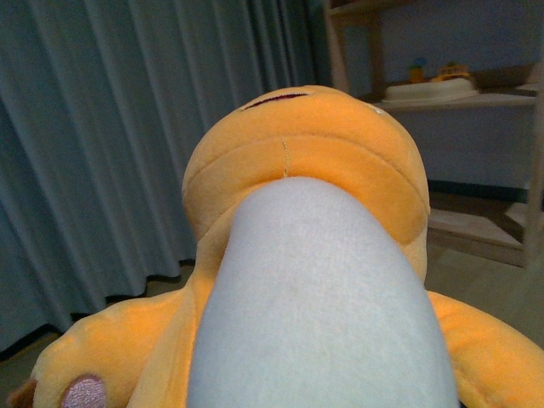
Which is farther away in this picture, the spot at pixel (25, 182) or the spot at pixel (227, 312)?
The spot at pixel (25, 182) is deeper.

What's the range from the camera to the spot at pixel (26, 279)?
About 99.7 centimetres from the camera.

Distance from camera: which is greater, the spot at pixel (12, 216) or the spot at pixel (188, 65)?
The spot at pixel (188, 65) lies farther out.

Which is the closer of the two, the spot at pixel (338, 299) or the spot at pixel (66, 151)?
The spot at pixel (338, 299) is closer.

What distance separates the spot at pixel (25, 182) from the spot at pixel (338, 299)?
Straight line: 111.9 centimetres.

